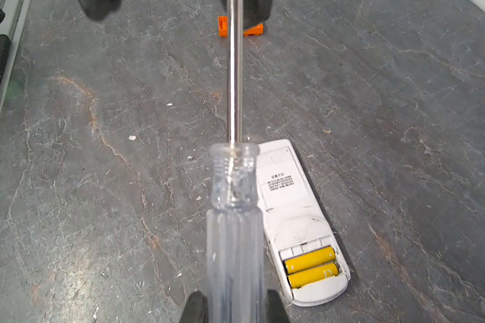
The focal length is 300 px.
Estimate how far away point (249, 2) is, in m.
0.107
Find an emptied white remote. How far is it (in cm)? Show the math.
Position in the image: (298, 230)
Opposite edges: (261, 144), (324, 302)
Size in the image = sqrt((324 - 261)^2 + (302 - 144)^2) = 170 px
Physical size ≈ 14.7 cm
Distance from the camera = focal length * physical size / size in the image = 300 * 14.7 / 170 = 25.9 cm
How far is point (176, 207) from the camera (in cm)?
29.6
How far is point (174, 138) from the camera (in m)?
0.343
